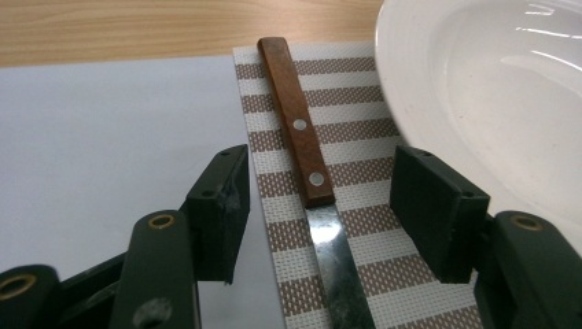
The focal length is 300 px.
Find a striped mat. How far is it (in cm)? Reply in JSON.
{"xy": [357, 110], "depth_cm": 15.5}
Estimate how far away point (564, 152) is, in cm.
14.6
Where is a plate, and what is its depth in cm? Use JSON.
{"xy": [481, 103], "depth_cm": 15.7}
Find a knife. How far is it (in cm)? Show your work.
Location: (302, 147)
Edge pixels: (298, 189), (329, 179)
Size in pixels = √((329 - 298)² + (189 - 179)²) = 33 px
True size ≈ 1.3 cm
Depth = focal length × true size / size in pixels = 300 × 1.3 / 33 = 11.8 cm
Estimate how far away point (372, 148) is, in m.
0.144
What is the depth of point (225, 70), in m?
0.160
